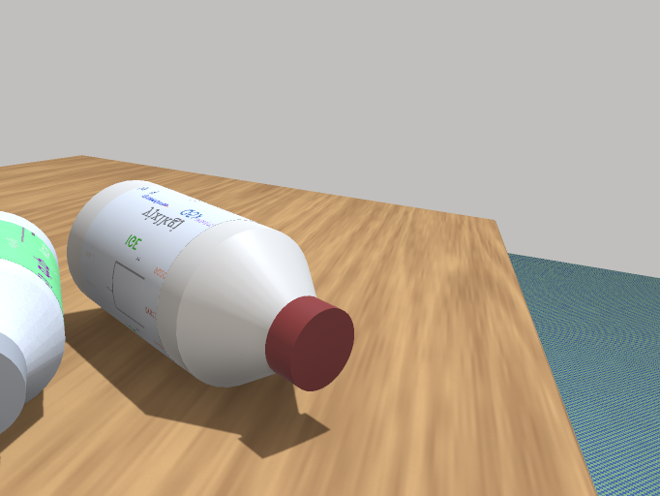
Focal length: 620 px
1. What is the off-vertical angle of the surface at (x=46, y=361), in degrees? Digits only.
8
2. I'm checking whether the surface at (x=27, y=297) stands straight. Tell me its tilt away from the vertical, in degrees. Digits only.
40
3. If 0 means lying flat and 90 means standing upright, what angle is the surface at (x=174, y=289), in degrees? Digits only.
72
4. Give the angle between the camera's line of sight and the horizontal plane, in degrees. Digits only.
14
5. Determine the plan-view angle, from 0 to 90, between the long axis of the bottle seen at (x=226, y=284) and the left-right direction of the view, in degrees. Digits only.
45
